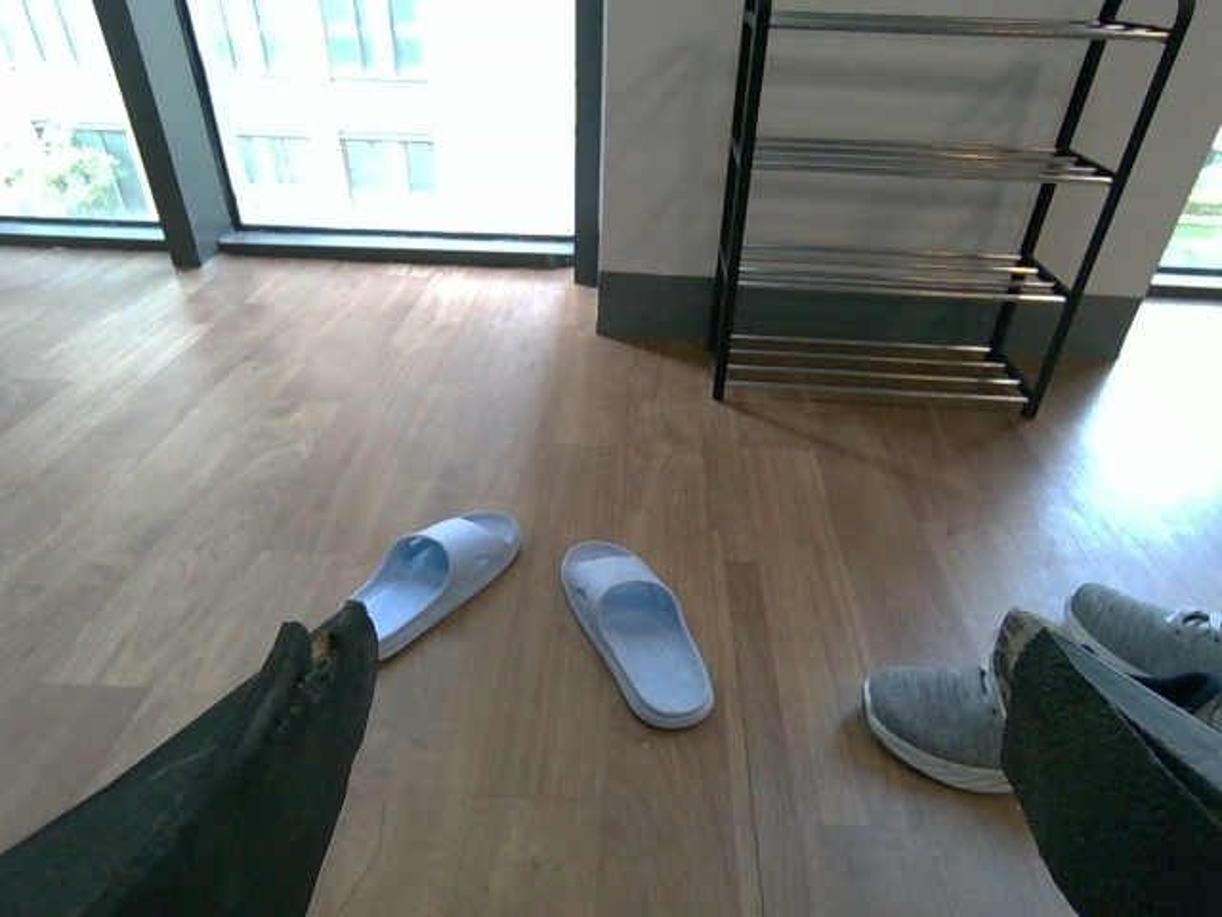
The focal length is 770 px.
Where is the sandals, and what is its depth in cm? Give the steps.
Position in the image: (634, 633)
Edges: (602, 654), (681, 607)
Apparent span = √((681 − 602)² + (654 − 607)²) = 92 px
Physical span ≈ 9.1 cm
Depth = focal length × physical span ÷ apparent span = 770 × 9.1 ÷ 92 = 76.2 cm
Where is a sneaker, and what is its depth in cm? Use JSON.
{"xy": [940, 719], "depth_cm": 64.4}
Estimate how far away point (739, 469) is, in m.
1.007
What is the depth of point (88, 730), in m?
0.655
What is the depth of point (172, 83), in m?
1.556
